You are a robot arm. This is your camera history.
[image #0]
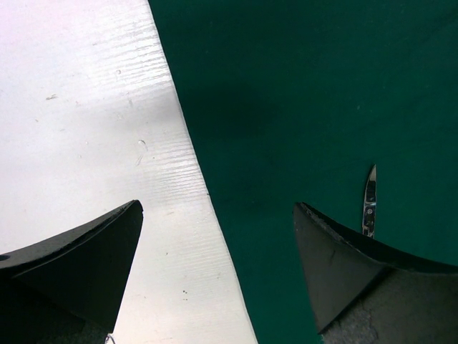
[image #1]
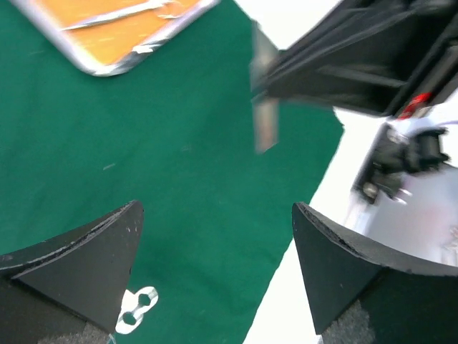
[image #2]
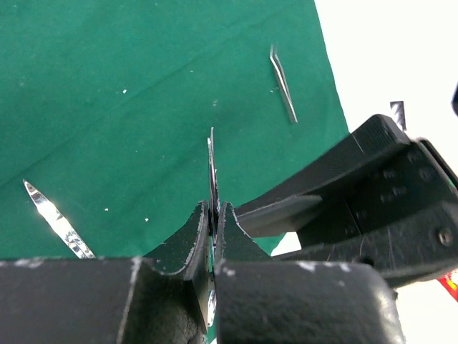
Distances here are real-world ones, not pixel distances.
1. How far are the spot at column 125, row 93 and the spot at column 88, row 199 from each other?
0.10 meters
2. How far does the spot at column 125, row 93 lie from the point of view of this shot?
0.25 meters
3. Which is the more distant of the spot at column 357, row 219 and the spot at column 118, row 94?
The spot at column 118, row 94
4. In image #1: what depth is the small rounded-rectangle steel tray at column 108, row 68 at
0.35 meters
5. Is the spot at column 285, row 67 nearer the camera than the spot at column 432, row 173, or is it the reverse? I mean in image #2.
The spot at column 432, row 173
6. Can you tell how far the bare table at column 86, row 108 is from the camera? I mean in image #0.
0.21 meters
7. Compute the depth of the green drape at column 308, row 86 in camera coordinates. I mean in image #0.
0.21 meters
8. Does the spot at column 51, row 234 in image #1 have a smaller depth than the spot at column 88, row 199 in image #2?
No
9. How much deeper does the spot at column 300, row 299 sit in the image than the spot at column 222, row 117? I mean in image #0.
0.08 meters
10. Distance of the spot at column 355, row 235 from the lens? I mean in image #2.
0.16 meters
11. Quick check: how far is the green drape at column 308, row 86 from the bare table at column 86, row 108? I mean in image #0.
0.17 meters
